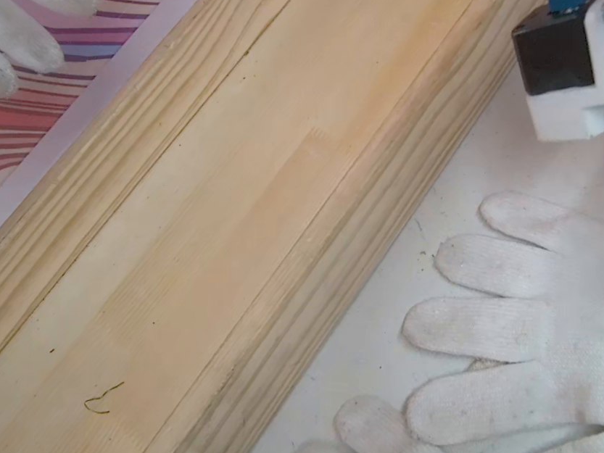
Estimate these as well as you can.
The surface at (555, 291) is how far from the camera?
Around 22.5 cm.
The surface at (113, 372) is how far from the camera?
Around 36.2 cm.
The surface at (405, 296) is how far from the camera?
Around 27.5 cm.
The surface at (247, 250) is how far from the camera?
Around 34.9 cm.
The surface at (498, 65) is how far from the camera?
Around 28.9 cm.
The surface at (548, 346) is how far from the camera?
Around 21.6 cm.
